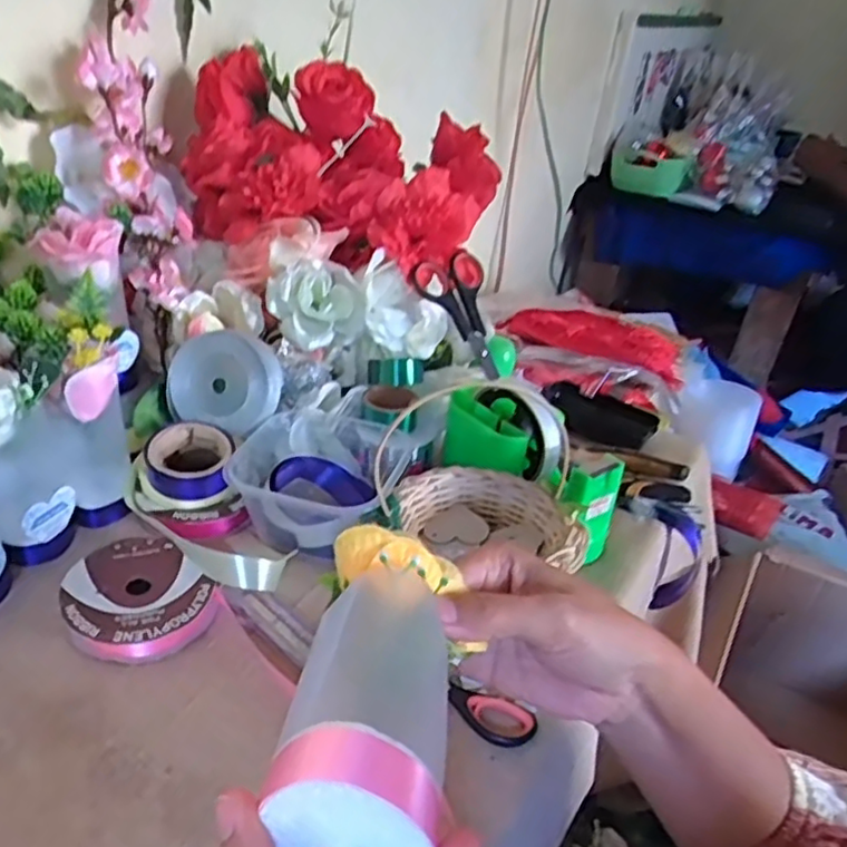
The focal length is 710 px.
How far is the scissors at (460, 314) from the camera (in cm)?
59.4
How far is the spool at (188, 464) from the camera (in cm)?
52.4
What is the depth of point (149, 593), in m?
0.445
